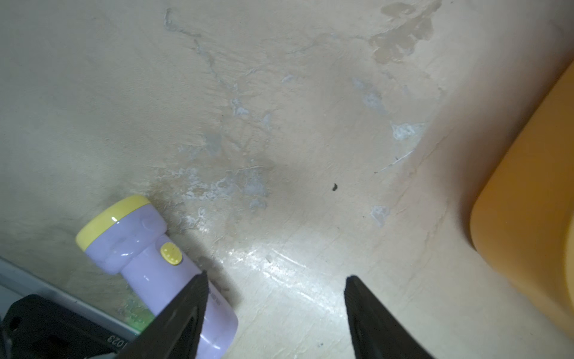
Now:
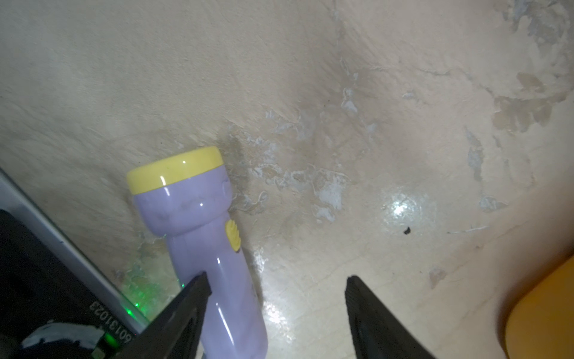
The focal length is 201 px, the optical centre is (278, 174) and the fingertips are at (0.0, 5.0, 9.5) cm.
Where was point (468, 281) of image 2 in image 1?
[415, 206]
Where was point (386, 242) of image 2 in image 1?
[320, 204]
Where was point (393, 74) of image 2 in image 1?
[266, 68]
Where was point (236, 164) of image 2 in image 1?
[172, 196]
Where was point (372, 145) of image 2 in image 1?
[273, 132]
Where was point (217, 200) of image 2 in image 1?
[139, 234]
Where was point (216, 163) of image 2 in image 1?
[137, 205]
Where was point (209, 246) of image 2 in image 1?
[150, 269]
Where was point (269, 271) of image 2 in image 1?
[229, 266]
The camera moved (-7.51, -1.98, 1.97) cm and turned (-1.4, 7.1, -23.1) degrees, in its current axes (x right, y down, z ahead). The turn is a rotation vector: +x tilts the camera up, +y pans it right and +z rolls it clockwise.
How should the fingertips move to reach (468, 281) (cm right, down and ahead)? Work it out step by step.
Match in image 1: (415, 206)
Lens distortion: small
Corrected for the turn = (415, 206) rotated by (1.4, -7.1, 23.1) degrees = (361, 242)
Disparity in x = 361 - 468 = -107 px
Pixels from centre = 361 - 278 = 83 px
Depth = (focal length * move right - pixels from centre * move ahead) / disparity = (201 * (-7.51) - 83 * 1.97) / (-107) = (-1509.51 - 163.51) / (-107) = -1673.02 / (-107) = 15.6 cm
Right of the camera: about 14.8 cm
Down from the camera: about 7.8 cm
From the fingertips = (right, down, depth) - fingertips = (14.8, 7.8, 15.6) - (0.0, 5.0, 9.5) = (14.8, 2.8, 6.1) cm
Would closing now pinch that exact spot? no
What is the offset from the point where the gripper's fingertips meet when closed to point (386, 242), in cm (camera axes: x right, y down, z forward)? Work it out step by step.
Match in image 1: (320, 204)
Lens distortion: small
Corrected for the turn = (320, 204) rotated by (1.4, -7.1, 23.1) degrees = (281, 208)
Disparity in x = 281 - 386 = -105 px
Pixels from centre = 281 - 278 = 3 px
Depth = (focal length * move right - pixels from centre * move ahead) / disparity = (201 * (-7.51) - 3 * 1.97) / (-105) = (-1509.51 - 5.91) / (-105) = -1515.42 / (-105) = 14.4 cm
Right of the camera: about 7.7 cm
Down from the camera: about 4.6 cm
From the fingertips = (right, down, depth) - fingertips = (7.7, 4.6, 14.4) - (0.0, 5.0, 9.5) = (7.7, -0.4, 4.9) cm
Would closing now pinch that exact spot? no
